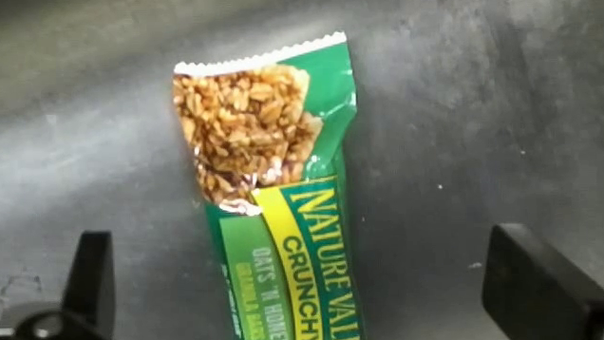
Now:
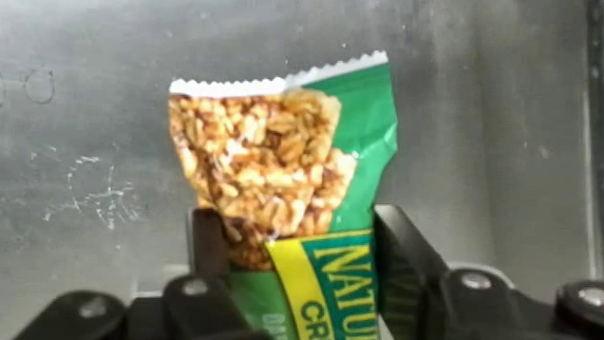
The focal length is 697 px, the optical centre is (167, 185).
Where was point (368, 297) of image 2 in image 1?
moved
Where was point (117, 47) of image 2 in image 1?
[126, 231]
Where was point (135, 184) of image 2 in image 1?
out of view
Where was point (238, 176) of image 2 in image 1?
moved
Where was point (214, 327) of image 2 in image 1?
on the gripper
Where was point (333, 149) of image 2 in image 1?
moved
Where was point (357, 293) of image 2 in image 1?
moved
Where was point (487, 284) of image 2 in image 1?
on the gripper
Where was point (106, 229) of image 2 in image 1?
out of view
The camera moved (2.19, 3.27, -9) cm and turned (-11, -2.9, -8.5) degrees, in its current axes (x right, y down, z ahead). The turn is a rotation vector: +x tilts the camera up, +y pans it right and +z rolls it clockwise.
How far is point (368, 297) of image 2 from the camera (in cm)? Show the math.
Match in image 1: it moved, so can't triangulate
Estimated depth: about 16.0 cm
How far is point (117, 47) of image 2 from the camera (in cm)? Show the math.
Match in image 1: (126, 231)
Lens distortion: small
With the camera's turn undone = (126, 231) rotated by (11, 2.9, 8.5) degrees = (165, 93)
Disparity in x = 165 - 117 = 48 px
Pixels from centre = 165 - 167 = -2 px
Depth = (focal length * move right - pixels from centre * move ahead) / disparity = (697 * 2.19 - (-2) * (-9)) / 48 = (1526.43 - 18) / 48 = 1508.43 / 48 = 31.4 cm
